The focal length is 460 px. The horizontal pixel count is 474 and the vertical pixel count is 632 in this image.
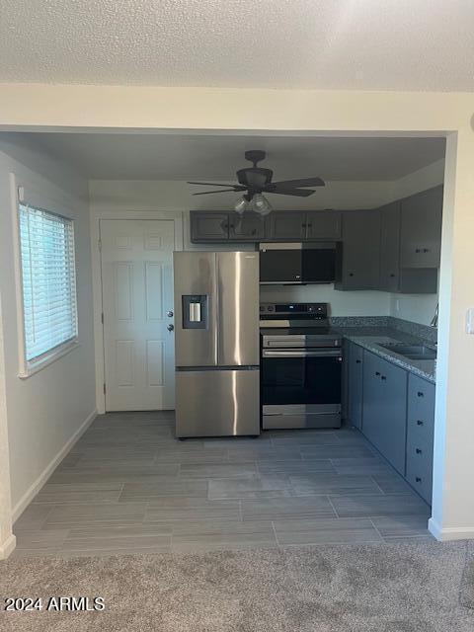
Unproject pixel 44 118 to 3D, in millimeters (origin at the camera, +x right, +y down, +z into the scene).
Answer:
(-911, -935, 2168)

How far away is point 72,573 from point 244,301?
7.84 ft

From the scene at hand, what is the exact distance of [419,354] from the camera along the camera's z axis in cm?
377

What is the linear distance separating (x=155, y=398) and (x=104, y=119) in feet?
10.6

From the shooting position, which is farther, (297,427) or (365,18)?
(297,427)

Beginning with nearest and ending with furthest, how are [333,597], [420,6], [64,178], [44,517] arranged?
[420,6] < [333,597] < [44,517] < [64,178]

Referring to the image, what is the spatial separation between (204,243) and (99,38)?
9.46 ft

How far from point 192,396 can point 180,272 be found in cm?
110

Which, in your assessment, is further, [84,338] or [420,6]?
[84,338]

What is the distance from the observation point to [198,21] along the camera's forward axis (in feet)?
5.26

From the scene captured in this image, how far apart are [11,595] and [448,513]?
2263mm

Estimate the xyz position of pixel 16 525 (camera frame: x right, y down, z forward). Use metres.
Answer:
(-1.31, 1.25, 2.71)

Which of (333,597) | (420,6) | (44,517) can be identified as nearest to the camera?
(420,6)

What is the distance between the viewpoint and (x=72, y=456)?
3.72 meters

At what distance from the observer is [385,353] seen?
3.44 m

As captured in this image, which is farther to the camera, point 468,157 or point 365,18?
point 468,157

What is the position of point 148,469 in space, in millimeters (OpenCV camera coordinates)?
(-671, 1166, 3471)

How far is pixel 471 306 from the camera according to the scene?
240 centimetres

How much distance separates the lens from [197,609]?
6.64 ft

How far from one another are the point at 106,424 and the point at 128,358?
0.70 meters

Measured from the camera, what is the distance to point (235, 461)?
3617 mm

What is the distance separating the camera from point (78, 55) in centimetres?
187

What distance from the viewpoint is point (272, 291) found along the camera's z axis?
4777 millimetres
